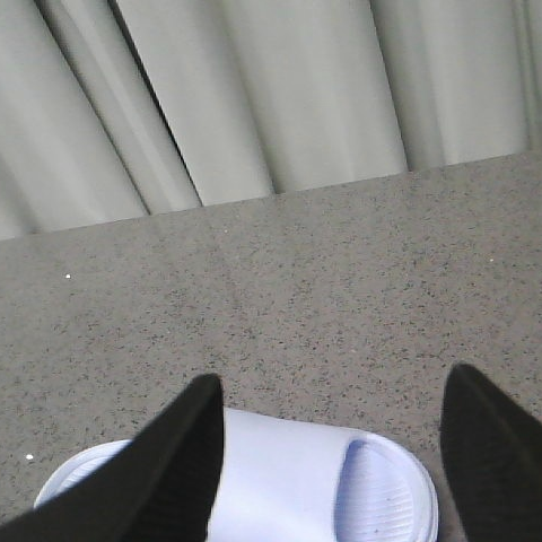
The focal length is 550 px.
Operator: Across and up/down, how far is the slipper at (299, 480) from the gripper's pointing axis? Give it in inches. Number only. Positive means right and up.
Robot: -0.7, -5.4
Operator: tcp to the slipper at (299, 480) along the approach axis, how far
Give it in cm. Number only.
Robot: 13.0
